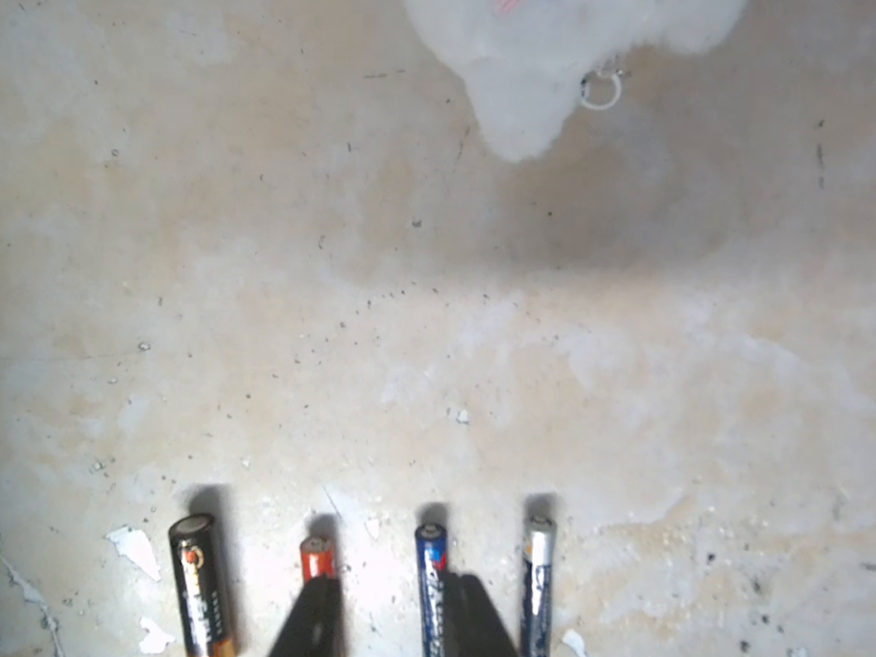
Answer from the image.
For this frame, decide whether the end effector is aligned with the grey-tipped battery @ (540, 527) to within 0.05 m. no
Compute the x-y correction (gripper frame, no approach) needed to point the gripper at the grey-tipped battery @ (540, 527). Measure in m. right by 0.046 m / down by 0.041 m
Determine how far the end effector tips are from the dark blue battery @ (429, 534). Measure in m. 0.074 m
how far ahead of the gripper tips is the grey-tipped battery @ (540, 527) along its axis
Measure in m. 0.055 m
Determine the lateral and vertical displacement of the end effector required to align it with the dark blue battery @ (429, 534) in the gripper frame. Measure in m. right by 0.014 m / down by 0.045 m
